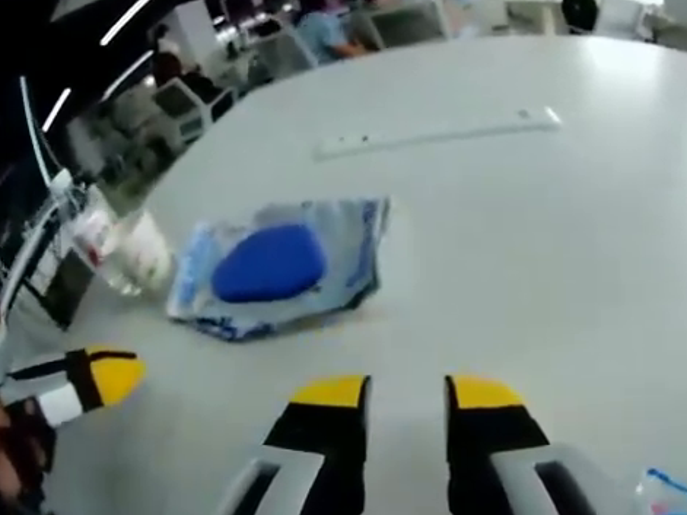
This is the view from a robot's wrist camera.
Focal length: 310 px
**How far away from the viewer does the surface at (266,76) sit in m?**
2.169 m

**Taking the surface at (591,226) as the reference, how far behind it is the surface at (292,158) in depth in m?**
0.228 m

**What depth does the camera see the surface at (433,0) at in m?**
1.174 m

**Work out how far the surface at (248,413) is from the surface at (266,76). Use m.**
2.597 m

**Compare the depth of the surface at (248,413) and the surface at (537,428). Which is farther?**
the surface at (248,413)

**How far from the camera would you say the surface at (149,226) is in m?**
0.269 m

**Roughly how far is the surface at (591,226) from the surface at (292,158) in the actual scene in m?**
0.358 m

